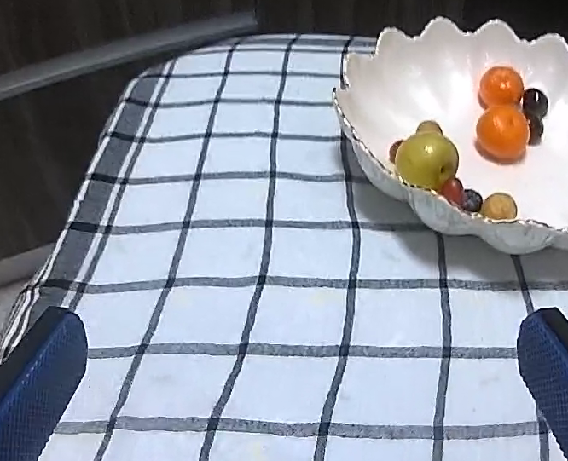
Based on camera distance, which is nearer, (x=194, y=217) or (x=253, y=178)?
(x=194, y=217)

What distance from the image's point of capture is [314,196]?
0.40 meters

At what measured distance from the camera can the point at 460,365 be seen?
0.30 metres

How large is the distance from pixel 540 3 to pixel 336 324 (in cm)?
67.3

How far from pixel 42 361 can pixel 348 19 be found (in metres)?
0.86

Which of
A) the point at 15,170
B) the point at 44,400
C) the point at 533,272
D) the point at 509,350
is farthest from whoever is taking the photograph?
the point at 15,170

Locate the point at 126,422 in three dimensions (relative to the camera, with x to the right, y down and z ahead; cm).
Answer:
(-8.9, 11.1, 27.6)

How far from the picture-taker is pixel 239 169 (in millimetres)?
425

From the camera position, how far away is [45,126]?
73.0cm

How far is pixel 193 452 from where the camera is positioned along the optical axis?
10.45 inches

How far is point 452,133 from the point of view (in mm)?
448

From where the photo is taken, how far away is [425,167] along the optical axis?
0.37 m

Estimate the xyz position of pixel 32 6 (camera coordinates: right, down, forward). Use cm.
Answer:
(-34.4, -29.1, 60.2)

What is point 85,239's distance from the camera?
1.210 ft

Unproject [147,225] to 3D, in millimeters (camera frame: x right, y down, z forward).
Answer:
(-102, -2, 382)

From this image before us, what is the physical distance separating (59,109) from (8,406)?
0.74 metres

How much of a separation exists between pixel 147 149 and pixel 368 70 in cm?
20.5

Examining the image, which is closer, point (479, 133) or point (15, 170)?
point (479, 133)

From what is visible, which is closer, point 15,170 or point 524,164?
point 524,164

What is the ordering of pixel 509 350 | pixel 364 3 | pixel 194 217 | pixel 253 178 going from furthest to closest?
pixel 364 3 → pixel 253 178 → pixel 194 217 → pixel 509 350

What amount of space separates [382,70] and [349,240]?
174mm

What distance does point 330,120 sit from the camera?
1.550ft

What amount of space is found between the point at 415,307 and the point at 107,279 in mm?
207
